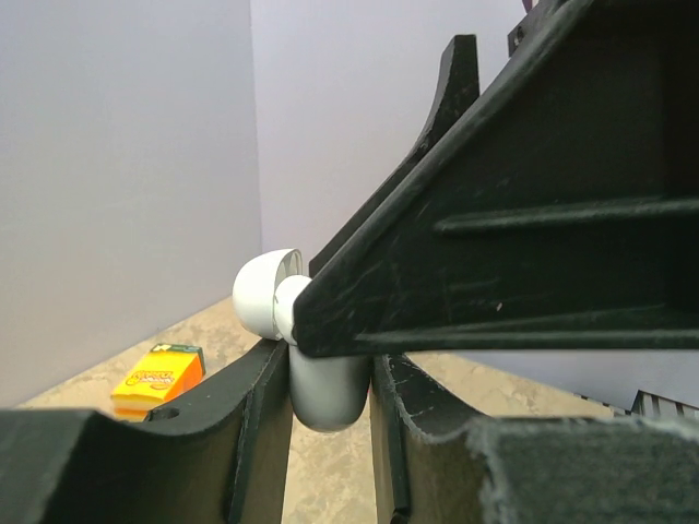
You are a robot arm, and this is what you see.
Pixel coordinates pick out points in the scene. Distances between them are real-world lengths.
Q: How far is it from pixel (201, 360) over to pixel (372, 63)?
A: 53.1 centimeters
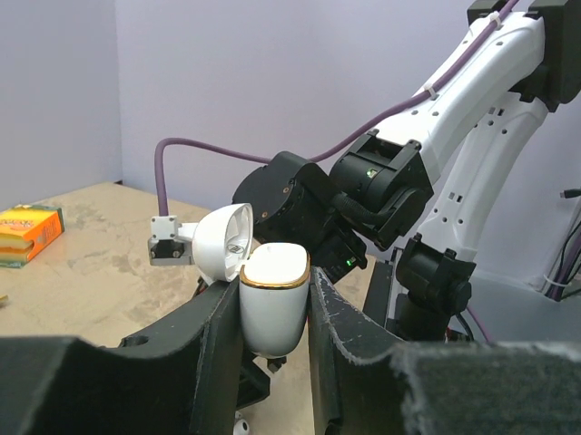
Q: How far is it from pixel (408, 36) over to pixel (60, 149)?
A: 74.8 centimeters
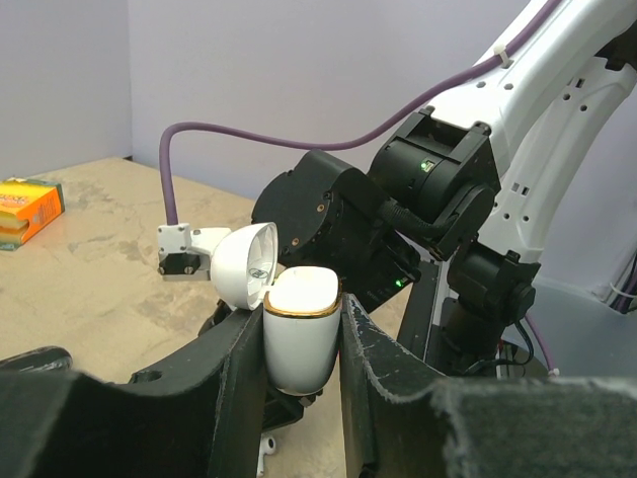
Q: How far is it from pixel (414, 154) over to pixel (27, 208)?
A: 52.7 centimeters
